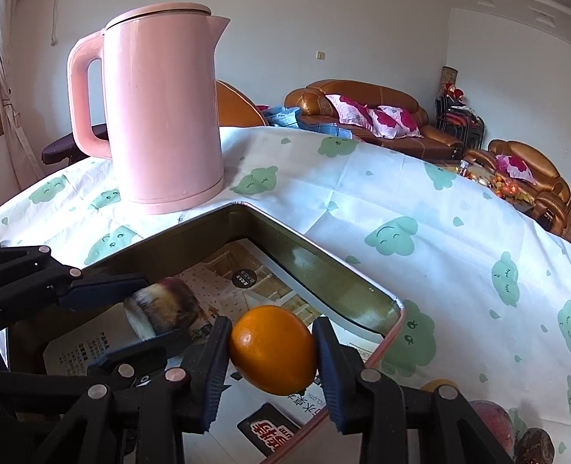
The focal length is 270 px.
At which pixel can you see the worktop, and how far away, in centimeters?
(418, 199), 27.5 centimeters

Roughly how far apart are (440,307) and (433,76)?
448.8 centimetres

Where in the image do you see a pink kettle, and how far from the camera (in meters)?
[164, 113], 0.223 meters

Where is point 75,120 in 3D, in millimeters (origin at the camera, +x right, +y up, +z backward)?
(-254, 146, -232)

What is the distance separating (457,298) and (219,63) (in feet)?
8.14

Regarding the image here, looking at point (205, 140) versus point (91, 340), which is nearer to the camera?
point (91, 340)

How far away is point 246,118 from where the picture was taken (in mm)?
1133

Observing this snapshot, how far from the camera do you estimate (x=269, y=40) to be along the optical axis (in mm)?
2050

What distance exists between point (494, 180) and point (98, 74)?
3186 millimetres

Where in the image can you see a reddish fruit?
[492,423]

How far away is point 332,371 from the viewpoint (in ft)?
0.26

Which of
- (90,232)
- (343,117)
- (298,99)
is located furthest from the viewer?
(298,99)

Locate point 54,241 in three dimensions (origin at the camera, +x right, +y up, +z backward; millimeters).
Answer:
(-260, -4, -218)

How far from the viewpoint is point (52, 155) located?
120.9cm

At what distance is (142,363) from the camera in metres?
0.10

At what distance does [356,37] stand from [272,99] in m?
1.33

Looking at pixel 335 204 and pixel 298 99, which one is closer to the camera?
pixel 335 204

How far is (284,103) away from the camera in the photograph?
2.45m

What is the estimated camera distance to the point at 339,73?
2.56 meters

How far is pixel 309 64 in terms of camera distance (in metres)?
2.37
